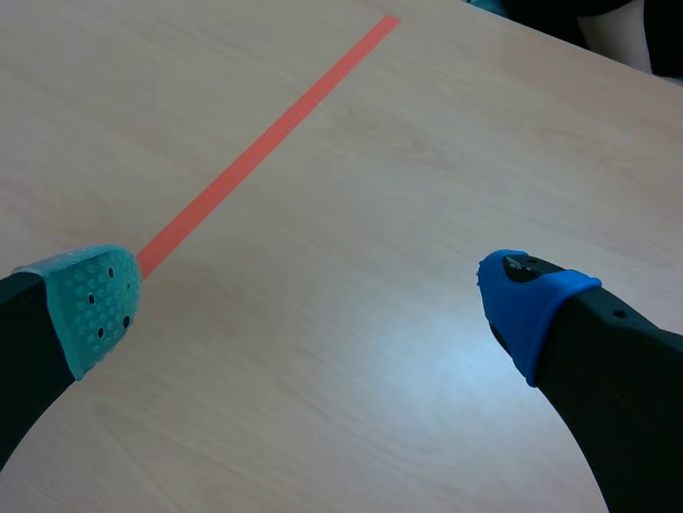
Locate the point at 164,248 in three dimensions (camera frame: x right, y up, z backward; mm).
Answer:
(-146, 5, -330)

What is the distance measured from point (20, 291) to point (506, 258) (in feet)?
0.350

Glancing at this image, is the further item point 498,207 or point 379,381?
point 498,207

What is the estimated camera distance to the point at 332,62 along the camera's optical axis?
46.7cm

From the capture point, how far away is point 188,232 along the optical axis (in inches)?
13.38

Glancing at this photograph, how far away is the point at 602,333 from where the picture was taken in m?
0.073

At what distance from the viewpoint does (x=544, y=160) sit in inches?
16.67

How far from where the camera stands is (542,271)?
0.090 metres

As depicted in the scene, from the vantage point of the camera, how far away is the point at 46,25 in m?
0.456

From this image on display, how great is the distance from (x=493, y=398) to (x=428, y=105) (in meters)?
0.303

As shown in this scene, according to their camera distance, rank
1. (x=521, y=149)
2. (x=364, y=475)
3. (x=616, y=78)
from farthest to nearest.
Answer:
(x=616, y=78) → (x=521, y=149) → (x=364, y=475)

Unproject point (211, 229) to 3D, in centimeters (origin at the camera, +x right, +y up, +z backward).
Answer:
(-11.2, 2.1, -34.3)

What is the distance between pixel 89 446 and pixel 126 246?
0.475 ft

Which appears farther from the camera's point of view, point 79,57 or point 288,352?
point 79,57

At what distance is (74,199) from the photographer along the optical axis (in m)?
0.346

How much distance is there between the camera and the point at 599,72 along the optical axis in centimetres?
51.1

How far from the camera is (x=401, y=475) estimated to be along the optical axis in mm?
267

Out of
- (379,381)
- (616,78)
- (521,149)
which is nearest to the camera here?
(379,381)

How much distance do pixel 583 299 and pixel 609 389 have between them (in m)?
0.017

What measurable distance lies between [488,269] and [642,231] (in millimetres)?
374

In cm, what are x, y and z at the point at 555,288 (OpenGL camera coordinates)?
(4.2, -0.7, -8.5)

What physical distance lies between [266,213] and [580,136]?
34.6 cm

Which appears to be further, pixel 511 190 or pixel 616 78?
pixel 616 78
